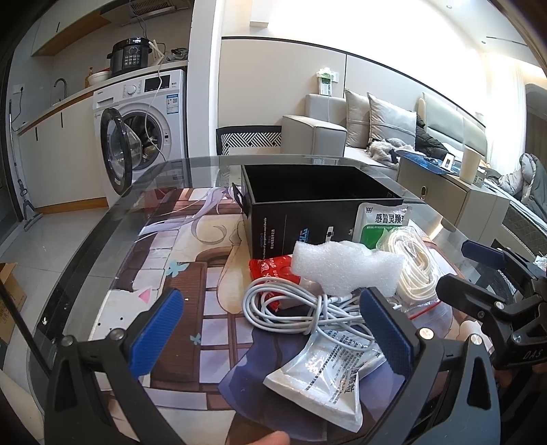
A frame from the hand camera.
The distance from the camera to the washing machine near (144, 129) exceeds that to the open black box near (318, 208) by seventy-four centimetres.
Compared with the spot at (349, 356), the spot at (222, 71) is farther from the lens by one hundred fourteen centimetres.
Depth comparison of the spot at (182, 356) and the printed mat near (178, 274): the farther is the printed mat near (178, 274).
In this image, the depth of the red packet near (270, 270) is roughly eighteen centimetres.
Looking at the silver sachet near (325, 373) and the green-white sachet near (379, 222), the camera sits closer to the silver sachet.
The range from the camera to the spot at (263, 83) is one hundred thirty-seven centimetres.
